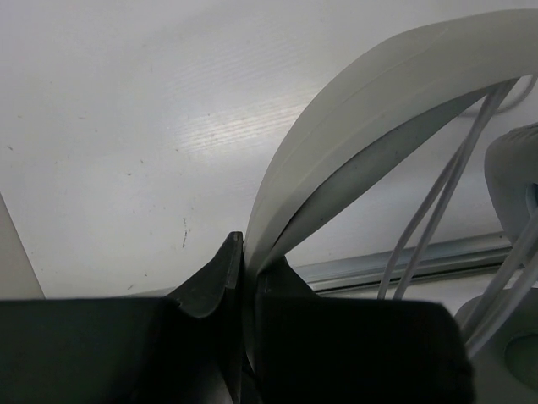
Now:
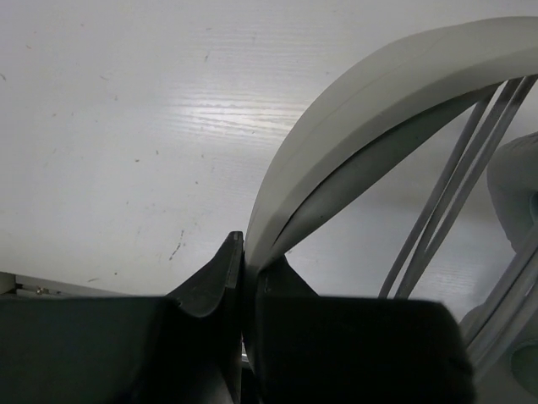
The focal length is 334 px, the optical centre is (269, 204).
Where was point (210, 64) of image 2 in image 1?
[155, 73]
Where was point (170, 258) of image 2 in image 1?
[183, 246]
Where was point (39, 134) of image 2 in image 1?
[50, 182]
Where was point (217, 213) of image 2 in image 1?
[206, 193]
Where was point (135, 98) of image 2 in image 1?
[110, 124]
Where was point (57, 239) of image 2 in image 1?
[92, 262]
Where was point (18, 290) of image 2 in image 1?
hidden
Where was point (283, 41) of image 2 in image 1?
[204, 30]
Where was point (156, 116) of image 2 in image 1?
[131, 132]
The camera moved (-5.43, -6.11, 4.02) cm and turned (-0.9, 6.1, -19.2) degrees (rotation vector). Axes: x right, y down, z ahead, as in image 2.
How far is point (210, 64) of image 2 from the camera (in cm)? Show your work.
Match in image 1: (155, 73)
Lens distortion: small
Without the rotation = (155, 73) rotated by (0.9, -6.1, 19.2) degrees = (167, 25)
Parallax in x = 167 − 210 = -43 px
Pixels from centre = 167 − 269 = -102 px
Depth = (focal length × move right − pixels from centre × move ahead) / parallax = (334 × (-5.43) − (-102) × 4.02) / (-43) = (-1813.62 − (-410.04)) / (-43) = -1403.58 / (-43) = 32.6 cm
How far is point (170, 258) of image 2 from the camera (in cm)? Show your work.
Match in image 1: (183, 246)
Lens distortion: small
Without the rotation = (183, 246) rotated by (0.9, -6.1, 19.2) degrees = (136, 204)
Parallax in y = 204 − 258 = -54 px
Pixels from centre = 204 − 204 = 0 px
Depth = (focal length × move down − pixels from centre × move ahead) / parallax = (334 × (-6.11) − 0 × 4.02) / (-54) = (-2040.74 − 0) / (-54) = -2040.74 / (-54) = 37.8 cm
